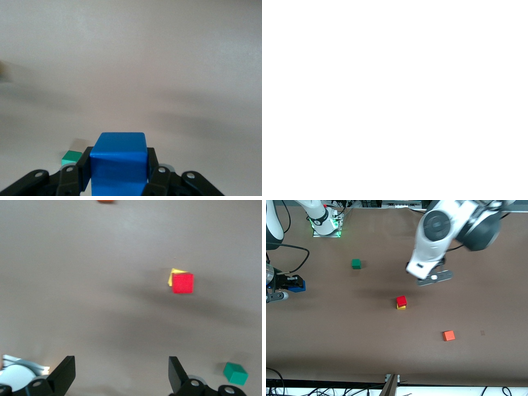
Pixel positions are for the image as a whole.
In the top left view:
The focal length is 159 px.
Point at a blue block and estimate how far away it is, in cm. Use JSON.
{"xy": [119, 157], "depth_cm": 12.9}
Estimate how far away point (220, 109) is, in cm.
46.8
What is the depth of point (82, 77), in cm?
47.1
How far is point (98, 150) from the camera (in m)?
0.135
